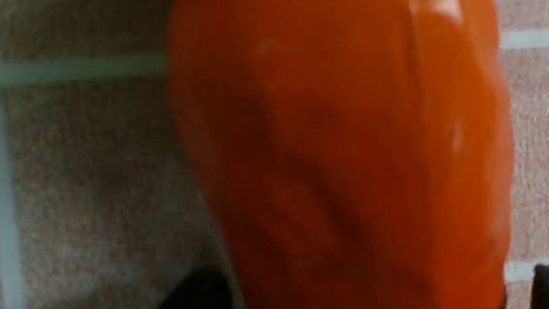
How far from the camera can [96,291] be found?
12.2cm

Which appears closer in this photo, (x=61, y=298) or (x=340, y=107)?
(x=340, y=107)

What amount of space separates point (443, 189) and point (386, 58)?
0.052 ft

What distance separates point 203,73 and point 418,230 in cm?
2.9

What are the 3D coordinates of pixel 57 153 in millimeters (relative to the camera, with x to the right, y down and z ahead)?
(-29, 0, 115)

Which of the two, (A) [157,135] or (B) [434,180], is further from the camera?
(A) [157,135]

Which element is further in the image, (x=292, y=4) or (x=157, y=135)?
(x=157, y=135)

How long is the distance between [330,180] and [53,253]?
0.049m

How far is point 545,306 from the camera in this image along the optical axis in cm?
10.4

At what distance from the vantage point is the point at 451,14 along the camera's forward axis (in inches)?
3.24

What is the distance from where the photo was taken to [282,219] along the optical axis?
92 mm

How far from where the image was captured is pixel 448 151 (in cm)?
8.5

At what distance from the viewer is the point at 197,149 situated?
9.4 cm

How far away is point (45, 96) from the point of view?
0.112m

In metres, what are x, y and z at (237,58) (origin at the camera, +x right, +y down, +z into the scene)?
(-0.004, -0.010, 0.085)

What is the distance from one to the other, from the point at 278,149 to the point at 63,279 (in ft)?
0.158

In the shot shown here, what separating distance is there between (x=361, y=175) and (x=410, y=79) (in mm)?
12

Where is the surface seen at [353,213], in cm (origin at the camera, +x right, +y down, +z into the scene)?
(0.9, 0.6, 8.9)

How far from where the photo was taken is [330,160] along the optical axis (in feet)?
0.283

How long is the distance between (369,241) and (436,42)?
0.023 m

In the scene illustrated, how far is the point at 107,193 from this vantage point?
118 millimetres
